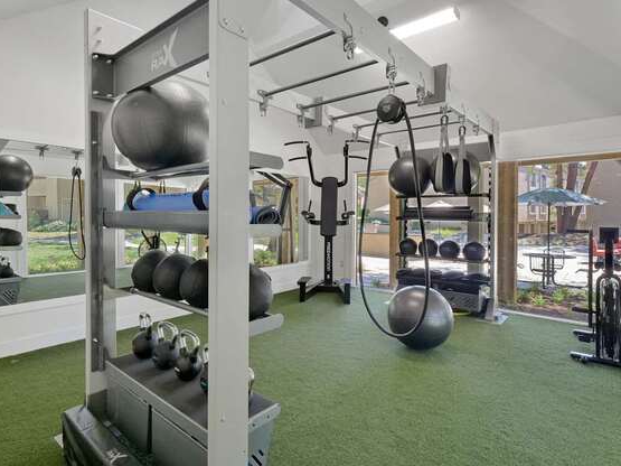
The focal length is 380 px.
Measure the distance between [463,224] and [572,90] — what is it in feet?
6.13

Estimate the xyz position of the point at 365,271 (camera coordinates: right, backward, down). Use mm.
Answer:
(932, -6509, 659)

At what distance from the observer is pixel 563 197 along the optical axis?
4.23 metres

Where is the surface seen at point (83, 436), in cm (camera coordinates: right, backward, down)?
(-94, -157, 84)

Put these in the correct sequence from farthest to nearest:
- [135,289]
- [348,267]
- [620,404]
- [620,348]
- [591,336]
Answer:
[348,267] > [591,336] > [620,348] > [620,404] > [135,289]

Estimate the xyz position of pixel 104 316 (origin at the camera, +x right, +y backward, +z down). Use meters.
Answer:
(-1.01, -1.85, 0.41)

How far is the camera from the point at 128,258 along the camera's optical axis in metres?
3.71

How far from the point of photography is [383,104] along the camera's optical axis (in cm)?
175

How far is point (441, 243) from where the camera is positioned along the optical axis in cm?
473

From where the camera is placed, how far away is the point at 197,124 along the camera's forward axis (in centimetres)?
158

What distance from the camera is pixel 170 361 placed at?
175 centimetres

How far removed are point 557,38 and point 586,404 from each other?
9.87 feet

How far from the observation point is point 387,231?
20.4 ft

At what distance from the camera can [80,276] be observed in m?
3.58

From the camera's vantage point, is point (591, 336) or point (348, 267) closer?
point (591, 336)

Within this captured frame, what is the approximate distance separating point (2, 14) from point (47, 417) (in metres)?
2.88

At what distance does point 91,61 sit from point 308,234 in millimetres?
4536

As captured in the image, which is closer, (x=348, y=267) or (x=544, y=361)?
(x=544, y=361)

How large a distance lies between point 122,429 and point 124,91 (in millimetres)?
1557

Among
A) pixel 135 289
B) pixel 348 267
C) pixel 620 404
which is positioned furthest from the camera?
pixel 348 267

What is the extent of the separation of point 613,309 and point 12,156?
4970 mm

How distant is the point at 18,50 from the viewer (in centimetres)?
305

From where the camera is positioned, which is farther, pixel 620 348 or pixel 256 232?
pixel 620 348
